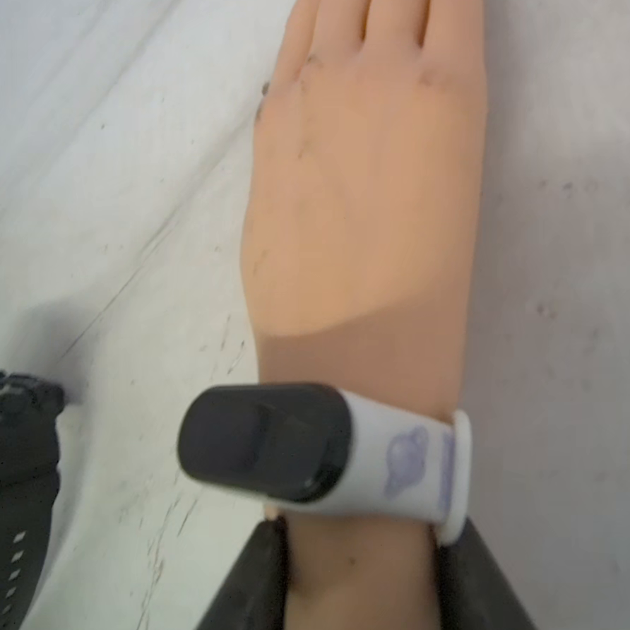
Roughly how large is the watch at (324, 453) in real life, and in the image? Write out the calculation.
True size ≈ 5.3 cm
Edges: (181, 426), (469, 481)
Size in pixels = √((469 − 181)² + (481 − 426)²) = 293 px
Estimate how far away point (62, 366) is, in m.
0.21
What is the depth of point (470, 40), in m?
0.12
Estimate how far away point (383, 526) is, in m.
0.08
